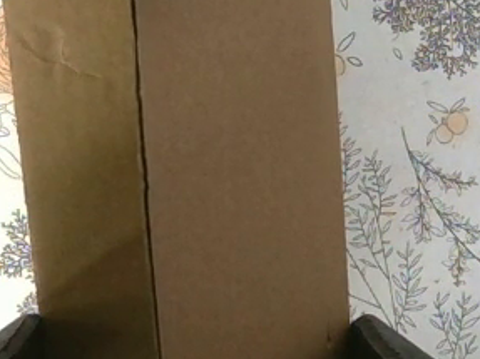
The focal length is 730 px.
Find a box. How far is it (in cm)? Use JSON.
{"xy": [168, 27], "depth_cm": 10.6}
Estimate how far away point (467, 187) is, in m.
0.327
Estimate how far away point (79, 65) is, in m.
0.113
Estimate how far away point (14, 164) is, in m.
0.313
